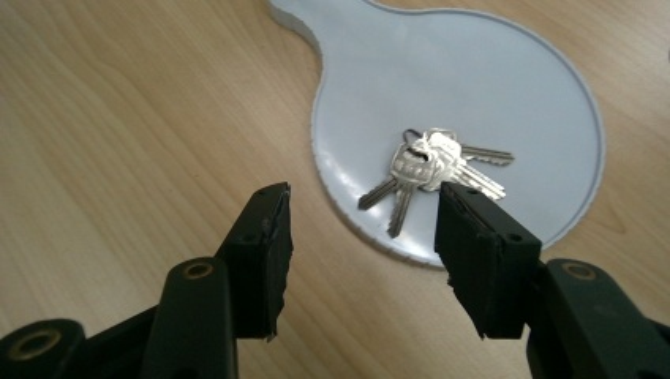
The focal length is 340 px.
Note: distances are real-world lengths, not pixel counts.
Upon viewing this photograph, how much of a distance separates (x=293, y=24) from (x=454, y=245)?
0.208 m

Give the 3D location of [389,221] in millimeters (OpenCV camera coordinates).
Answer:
(30, 18, 187)

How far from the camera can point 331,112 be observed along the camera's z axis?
0.685 feet

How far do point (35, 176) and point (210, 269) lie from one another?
233 mm

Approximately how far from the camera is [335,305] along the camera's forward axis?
19.0cm

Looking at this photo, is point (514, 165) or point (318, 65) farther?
point (318, 65)

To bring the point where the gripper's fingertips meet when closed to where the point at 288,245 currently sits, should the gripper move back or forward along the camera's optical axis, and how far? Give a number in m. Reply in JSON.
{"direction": "back", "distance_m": 0.020}

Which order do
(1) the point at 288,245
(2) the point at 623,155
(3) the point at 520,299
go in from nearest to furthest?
(3) the point at 520,299
(1) the point at 288,245
(2) the point at 623,155

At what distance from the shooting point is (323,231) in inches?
7.95

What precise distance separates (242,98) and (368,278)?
0.143 metres

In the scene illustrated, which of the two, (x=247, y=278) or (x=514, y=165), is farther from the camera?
(x=514, y=165)

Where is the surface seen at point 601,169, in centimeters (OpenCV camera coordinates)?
(14.9, -1.1, 19.0)

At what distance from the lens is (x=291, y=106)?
0.745 feet

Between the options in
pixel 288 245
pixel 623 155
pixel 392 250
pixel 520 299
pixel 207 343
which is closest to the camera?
pixel 207 343

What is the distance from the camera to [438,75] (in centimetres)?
21.6

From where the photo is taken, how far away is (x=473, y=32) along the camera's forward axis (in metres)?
0.223

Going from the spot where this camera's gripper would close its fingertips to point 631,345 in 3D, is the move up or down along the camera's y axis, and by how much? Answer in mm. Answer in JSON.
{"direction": "down", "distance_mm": 16}

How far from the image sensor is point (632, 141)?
0.207 meters

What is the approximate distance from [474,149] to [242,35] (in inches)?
7.01

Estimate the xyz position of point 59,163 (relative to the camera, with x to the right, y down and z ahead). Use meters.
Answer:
(-0.182, -0.017, 0.225)

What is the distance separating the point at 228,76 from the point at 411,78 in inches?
4.88

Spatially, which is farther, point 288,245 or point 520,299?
point 288,245

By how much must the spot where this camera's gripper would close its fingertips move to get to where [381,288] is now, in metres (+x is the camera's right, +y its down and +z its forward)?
(0.017, 0.049, 0.079)

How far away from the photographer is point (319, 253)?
19.8 centimetres

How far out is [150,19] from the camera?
25.5 cm

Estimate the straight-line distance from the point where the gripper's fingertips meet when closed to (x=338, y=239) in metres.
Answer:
0.091
